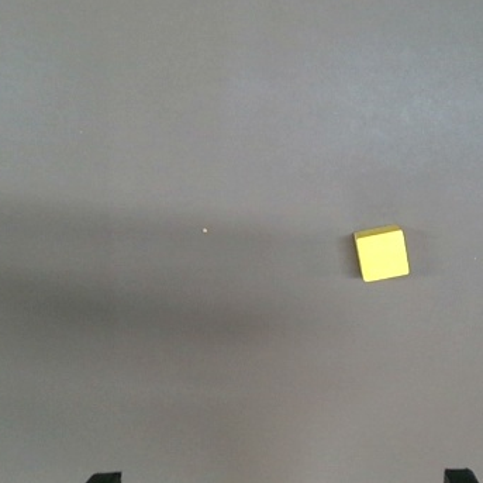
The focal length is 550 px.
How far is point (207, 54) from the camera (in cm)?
57.8
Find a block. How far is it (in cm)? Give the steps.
Position in the image: (380, 245)
Edges: (377, 229), (386, 277)
Size in the image = √((386 - 377)² + (277 - 229)²) = 49 px
True size ≈ 5.2 cm
Depth = focal length · true size / size in the image = 550 · 5.2 / 49 = 58.4 cm
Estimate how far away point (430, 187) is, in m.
0.610
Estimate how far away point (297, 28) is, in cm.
57.2
